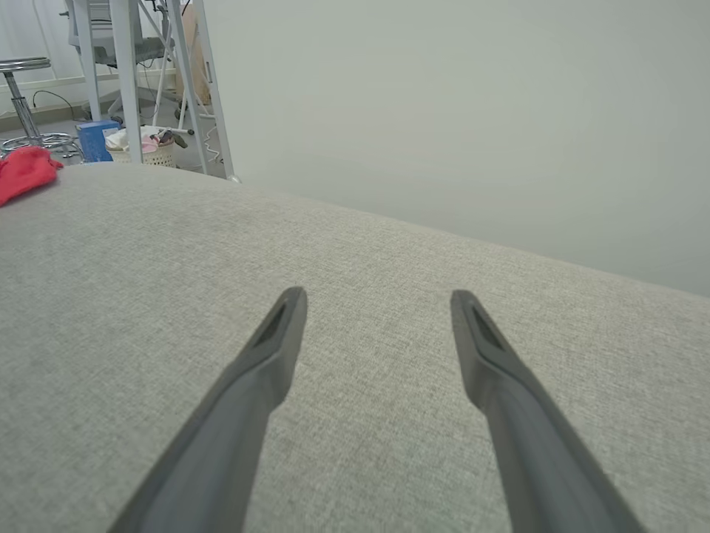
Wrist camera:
Input: How far would I have to move to get from the spot at [252, 69] to the spot at [552, 323] in a straight line in cm?
Output: 62.8 cm
Input: Am I right that the spot at [350, 141] is closer to the camera than the spot at [552, 323], or not?
Output: No
Input: Please compare the spot at [194, 265] and the spot at [374, 353] and say which is nearer to the camera.
Output: The spot at [374, 353]
Input: More than 8 cm between the camera and the spot at [296, 300]?
Output: Yes
Input: How much distance lies between the spot at [296, 300] and the spot at [390, 272], point to point in cm?
Output: 13.8 cm
Input: For this image, determine the depth of the spot at [390, 272]. Answer in cm.
Output: 23.4 cm
